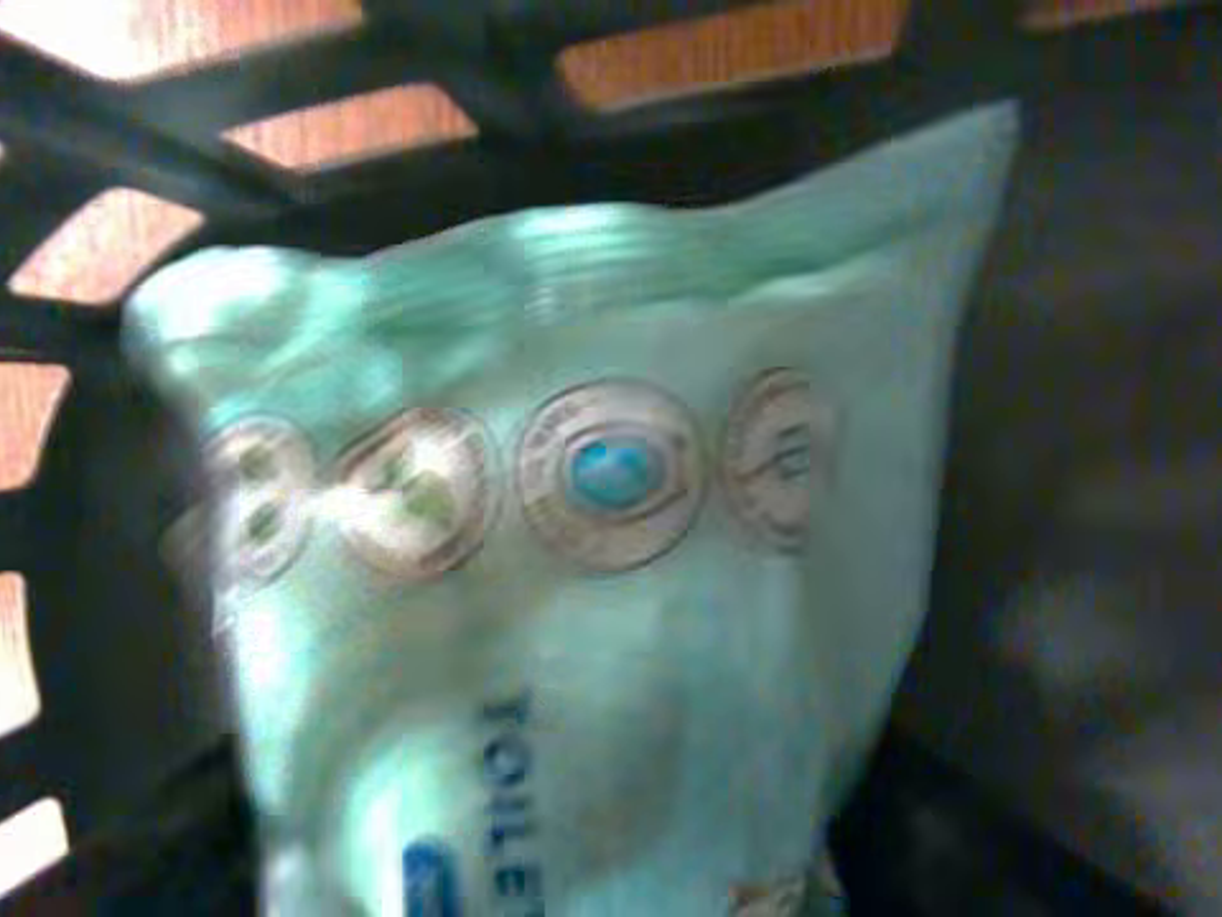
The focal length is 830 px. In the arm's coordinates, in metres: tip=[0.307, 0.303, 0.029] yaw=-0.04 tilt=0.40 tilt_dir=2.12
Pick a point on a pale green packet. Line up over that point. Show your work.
Pale green packet: pixel (566, 612)
Where the gripper would land: (561, 753)
Error right in the picture ≈ 0.006 m
Error up in the picture ≈ 0.024 m
Picture right, in the arm's axes = (cos(yaw), sin(yaw)) = (cos(-0.04), sin(-0.04)) = (0.999, -0.040)
Picture up, in the arm's axes = (-sin(yaw), cos(yaw)) = (0.040, 0.999)
Move = error right × picture right + error up × picture up = 0.006 × (0.999, -0.040) + 0.024 × (0.040, 0.999) = (0.007, 0.024) m
Target = tip + move = (0.307, 0.303) + (0.007, 0.024) = (0.314, 0.327) m
Length of the move = √(0.007² + 0.024²) = 0.025 m
Lined up before the move (within 0.02 m)? 0.025 ≥ 0.02, so no
